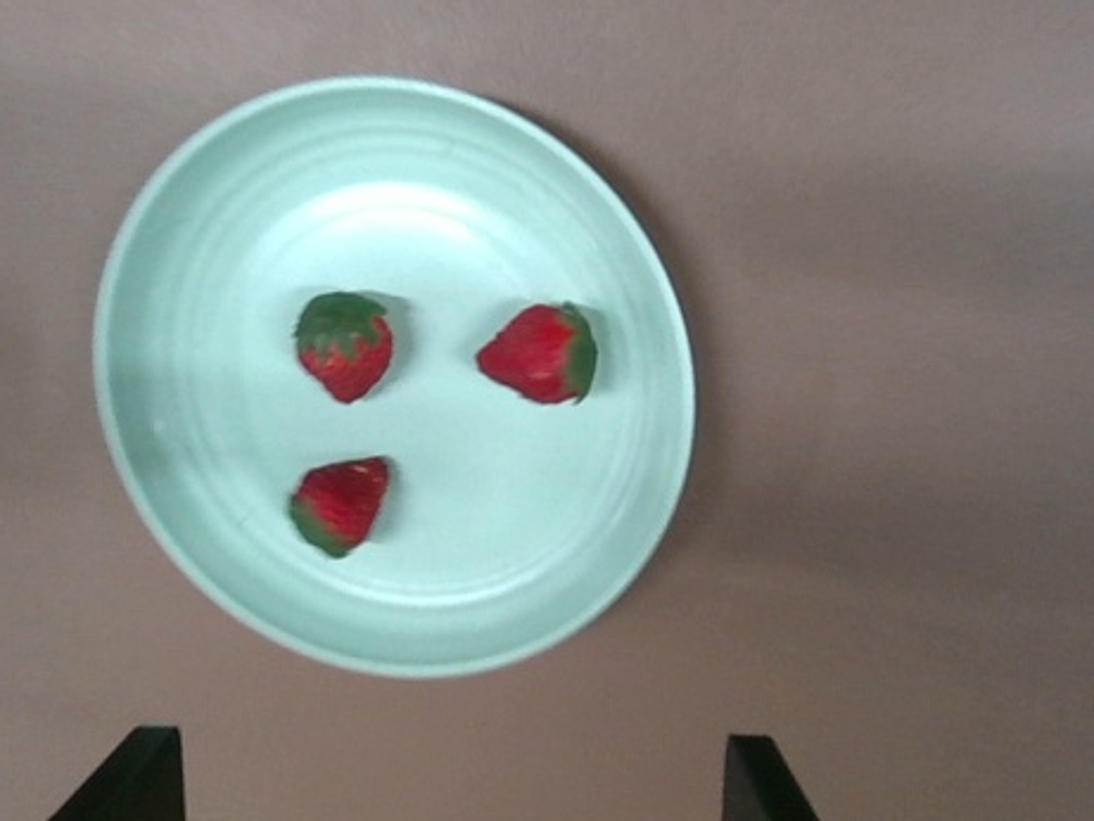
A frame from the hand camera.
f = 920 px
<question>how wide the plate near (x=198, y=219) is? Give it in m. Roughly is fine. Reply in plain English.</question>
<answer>It measures about 0.20 m.</answer>
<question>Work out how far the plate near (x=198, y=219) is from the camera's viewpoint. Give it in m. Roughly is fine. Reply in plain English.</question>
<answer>0.30 m.</answer>
